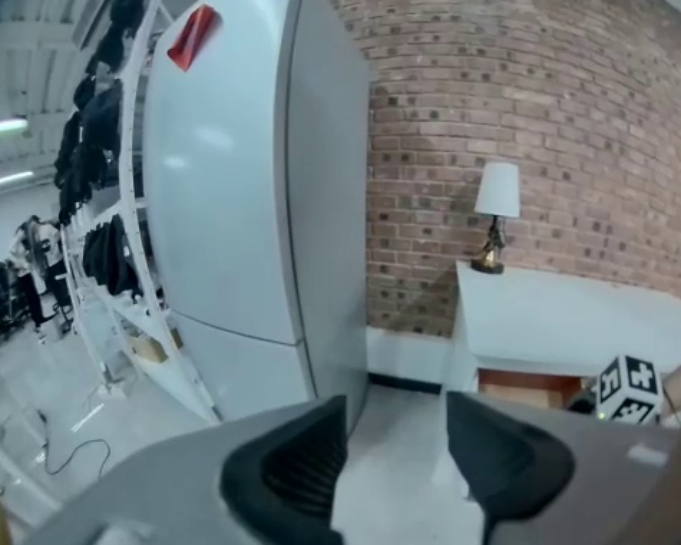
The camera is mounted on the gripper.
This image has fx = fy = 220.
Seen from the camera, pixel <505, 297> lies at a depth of 0.461 m.
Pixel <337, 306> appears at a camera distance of 0.653 m.
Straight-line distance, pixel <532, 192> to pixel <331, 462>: 0.957 m.
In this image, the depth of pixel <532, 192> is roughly 0.589 m.
